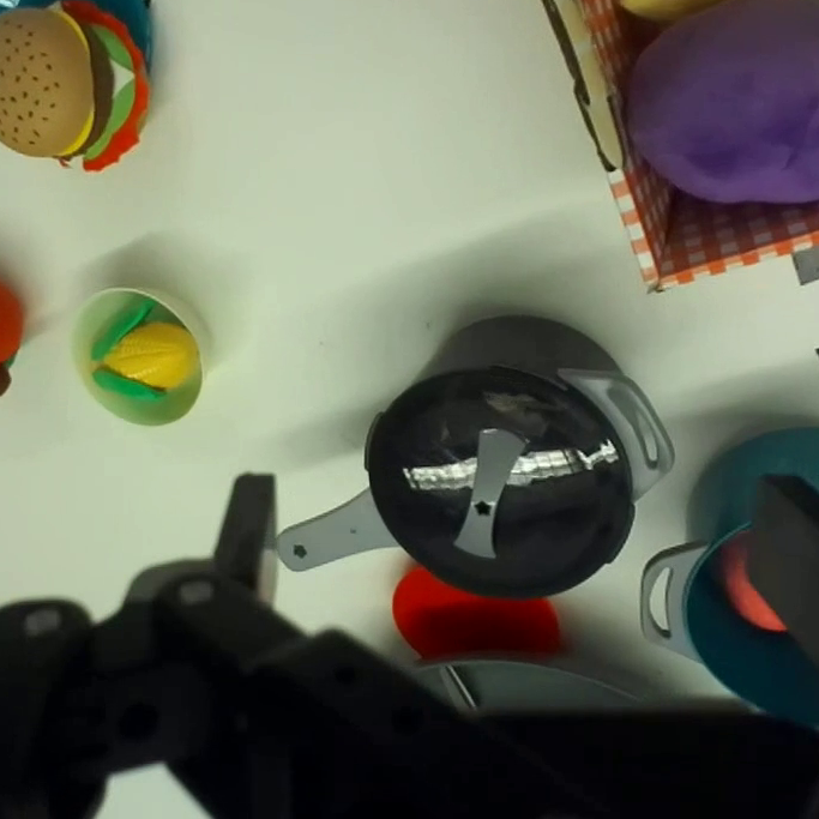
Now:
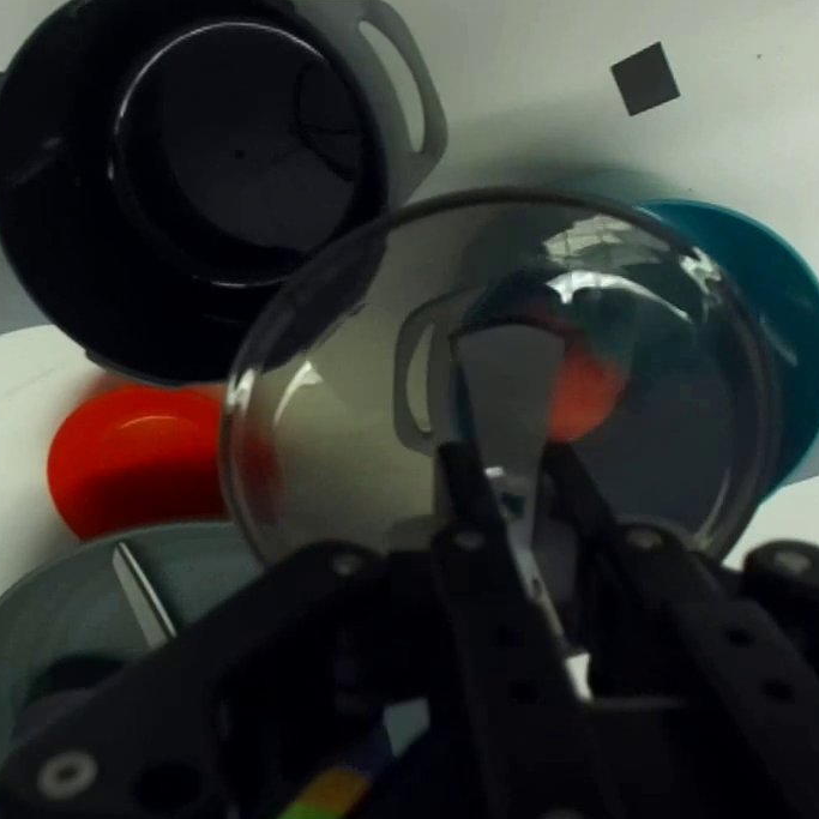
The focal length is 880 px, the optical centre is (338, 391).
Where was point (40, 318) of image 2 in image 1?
[396, 544]
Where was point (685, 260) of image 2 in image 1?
hidden
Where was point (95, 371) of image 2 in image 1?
hidden
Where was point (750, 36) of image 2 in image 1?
out of view
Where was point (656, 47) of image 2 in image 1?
out of view
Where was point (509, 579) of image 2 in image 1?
on the gripper
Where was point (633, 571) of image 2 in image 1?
on the gripper
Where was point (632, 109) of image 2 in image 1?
out of view
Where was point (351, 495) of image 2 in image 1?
hidden
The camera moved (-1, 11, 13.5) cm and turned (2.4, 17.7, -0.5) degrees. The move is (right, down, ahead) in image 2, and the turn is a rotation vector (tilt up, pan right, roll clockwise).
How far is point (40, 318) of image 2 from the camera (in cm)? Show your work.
Match in image 1: (396, 544)
Lens distortion: small
Corrected for the turn = (396, 544) rotated by (-2.4, -17.7, 0.5) degrees = (117, 587)
Disparity in y = 587 − 318 = 269 px
Pixels from centre = 587 − 391 = 196 px
Depth = (focal length × move down − pixels from centre × move ahead) / disparity = (880 × 11 − 196 × 13.5) / 269 = (9680 − 2646) / 269 = 7034 / 269 = 26.1 cm
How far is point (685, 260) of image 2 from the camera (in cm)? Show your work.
Match in image 1: hidden, so can't triangulate
Estimated depth ≈ 16.3 cm
